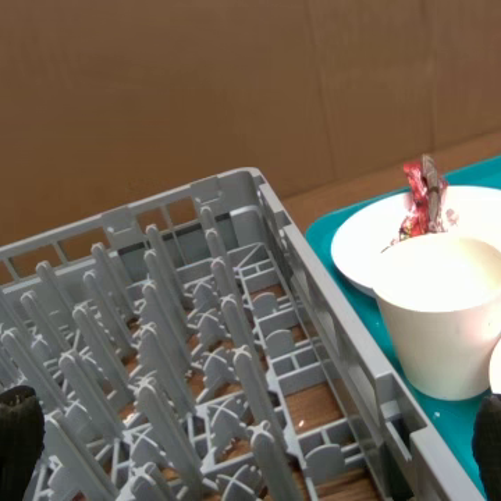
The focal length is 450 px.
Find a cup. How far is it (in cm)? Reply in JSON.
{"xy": [443, 279], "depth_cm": 28.1}
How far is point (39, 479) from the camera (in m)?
0.283
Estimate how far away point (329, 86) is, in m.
0.567
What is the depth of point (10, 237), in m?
0.597
